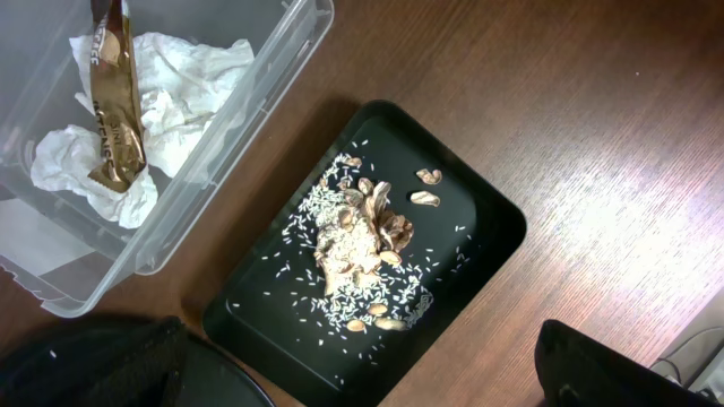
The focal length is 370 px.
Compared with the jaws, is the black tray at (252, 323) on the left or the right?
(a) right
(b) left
b
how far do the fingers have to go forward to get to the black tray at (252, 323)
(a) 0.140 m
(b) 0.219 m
b
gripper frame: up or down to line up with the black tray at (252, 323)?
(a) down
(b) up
a
